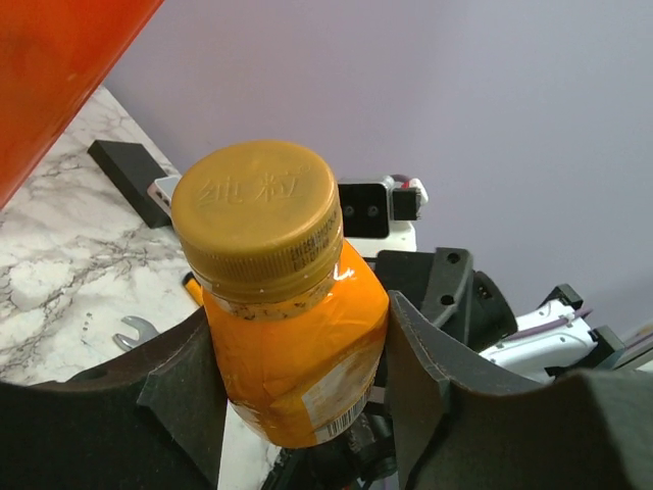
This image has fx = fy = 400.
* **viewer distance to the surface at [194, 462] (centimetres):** 9.3
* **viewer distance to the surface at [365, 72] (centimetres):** 69.1
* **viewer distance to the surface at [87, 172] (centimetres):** 58.1
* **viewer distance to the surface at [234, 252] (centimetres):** 8.1
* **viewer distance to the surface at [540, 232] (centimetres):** 68.2
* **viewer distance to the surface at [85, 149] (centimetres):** 61.0
